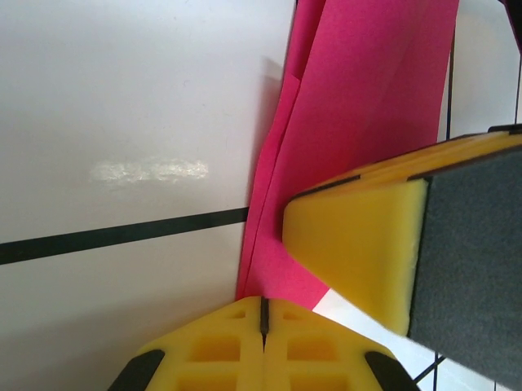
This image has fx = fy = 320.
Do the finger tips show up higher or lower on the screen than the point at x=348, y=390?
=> In the picture, the finger tips appear higher than the point at x=348, y=390.
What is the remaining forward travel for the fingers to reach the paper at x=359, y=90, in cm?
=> Approximately 4.9 centimeters.
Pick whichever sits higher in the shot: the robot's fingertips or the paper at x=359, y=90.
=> In the shot, the paper at x=359, y=90 appears higher than the robot's fingertips.
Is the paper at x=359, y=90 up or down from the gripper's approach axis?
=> It's up in the gripper's frame.
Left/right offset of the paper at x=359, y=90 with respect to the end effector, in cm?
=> 3.3 centimeters to the right or so.
